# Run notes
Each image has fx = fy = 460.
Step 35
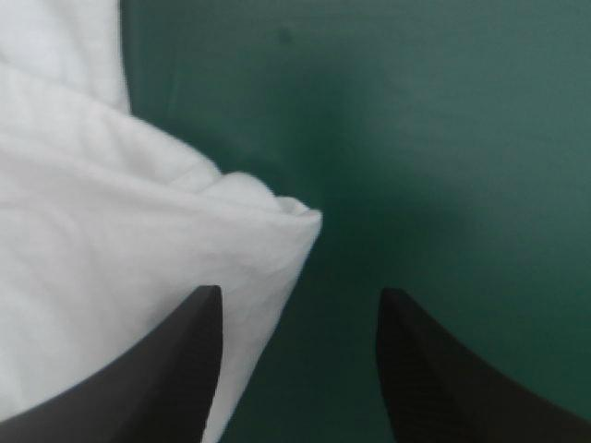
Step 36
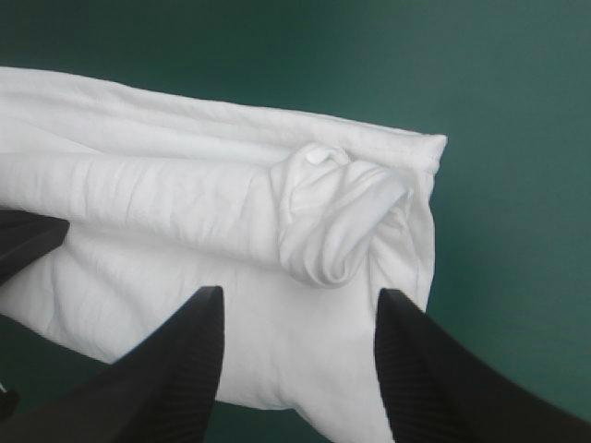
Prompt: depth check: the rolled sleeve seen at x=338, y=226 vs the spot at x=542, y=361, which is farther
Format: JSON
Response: {"value": "spot at x=542, y=361"}

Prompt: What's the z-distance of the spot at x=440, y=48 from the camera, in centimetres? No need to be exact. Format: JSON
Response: {"value_cm": 23}

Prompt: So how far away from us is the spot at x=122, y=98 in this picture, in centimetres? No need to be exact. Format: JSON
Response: {"value_cm": 26}

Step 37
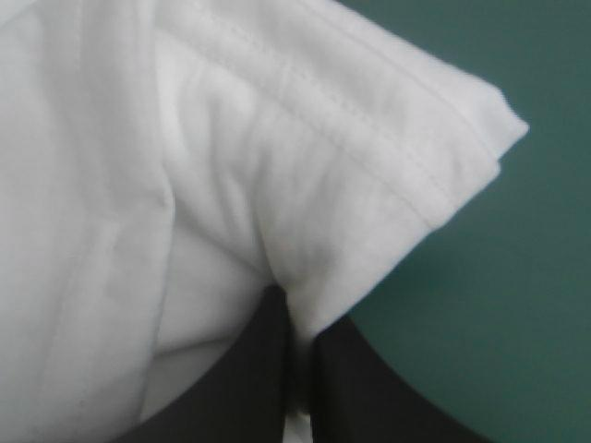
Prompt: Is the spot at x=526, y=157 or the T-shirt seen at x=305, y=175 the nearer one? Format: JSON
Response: {"value": "T-shirt seen at x=305, y=175"}

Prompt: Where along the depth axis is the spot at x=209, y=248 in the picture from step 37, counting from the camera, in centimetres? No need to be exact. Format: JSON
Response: {"value_cm": 13}

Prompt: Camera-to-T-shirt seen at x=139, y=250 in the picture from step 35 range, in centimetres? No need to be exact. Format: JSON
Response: {"value_cm": 14}

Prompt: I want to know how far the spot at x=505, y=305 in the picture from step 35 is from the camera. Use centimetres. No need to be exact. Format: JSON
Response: {"value_cm": 15}

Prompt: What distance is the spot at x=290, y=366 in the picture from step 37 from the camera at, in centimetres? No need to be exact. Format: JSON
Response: {"value_cm": 10}

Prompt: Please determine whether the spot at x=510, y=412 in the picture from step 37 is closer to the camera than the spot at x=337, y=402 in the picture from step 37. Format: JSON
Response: {"value": false}

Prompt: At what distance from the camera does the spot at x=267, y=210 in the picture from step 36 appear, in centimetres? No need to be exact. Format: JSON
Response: {"value_cm": 20}

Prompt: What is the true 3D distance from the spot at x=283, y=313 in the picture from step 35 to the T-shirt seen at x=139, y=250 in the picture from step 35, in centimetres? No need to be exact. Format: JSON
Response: {"value_cm": 5}

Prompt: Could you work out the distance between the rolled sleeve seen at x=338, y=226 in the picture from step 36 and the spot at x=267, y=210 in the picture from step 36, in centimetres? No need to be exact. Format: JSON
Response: {"value_cm": 4}

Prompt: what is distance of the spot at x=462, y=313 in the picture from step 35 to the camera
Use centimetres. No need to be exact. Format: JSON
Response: {"value_cm": 15}

